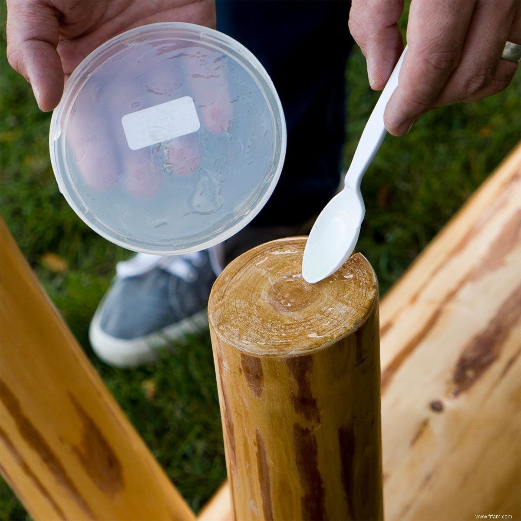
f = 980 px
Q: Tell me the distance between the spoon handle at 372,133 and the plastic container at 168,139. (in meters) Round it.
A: approx 0.11 meters
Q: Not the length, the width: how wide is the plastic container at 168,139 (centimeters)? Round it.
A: Best guess: 12 centimeters.
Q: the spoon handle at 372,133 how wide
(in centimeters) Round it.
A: Something like 1 centimeter.
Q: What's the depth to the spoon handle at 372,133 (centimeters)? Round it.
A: Around 46 centimeters.
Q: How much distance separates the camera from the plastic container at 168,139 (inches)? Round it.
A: 20 inches, roughly.
